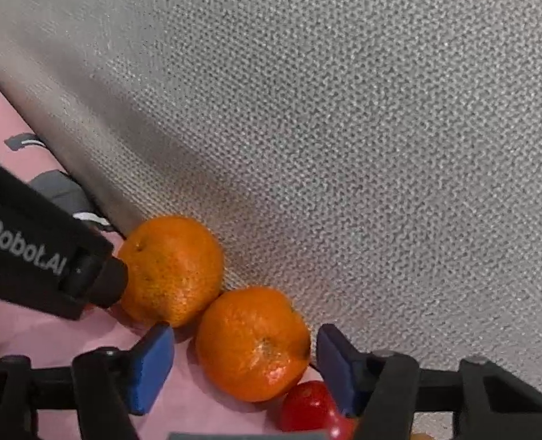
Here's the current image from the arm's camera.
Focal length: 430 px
<question>Using depth, how far is the surface at [506, 213] from the surface at [182, 250]?
A) 4in
B) 8in
C) 2in</question>
<answer>A)</answer>
<question>Tell me the distance from the viewpoint to the surface at [182, 250].
A) 25in
B) 53in
C) 6in
D) 12in</question>
<answer>C)</answer>
<question>From this vantage point, how far off is the surface at [492, 254]?
A) 9in
B) 5in</question>
<answer>B)</answer>
<question>Checking: how far is the surface at [492, 254] from the surface at [320, 110]?
A) 4in
B) 3in
C) 2in
D) 6in</question>
<answer>B)</answer>
<question>Tell me the distance between the camera and the surface at [260, 294].
A) 6in
B) 3in</question>
<answer>A)</answer>
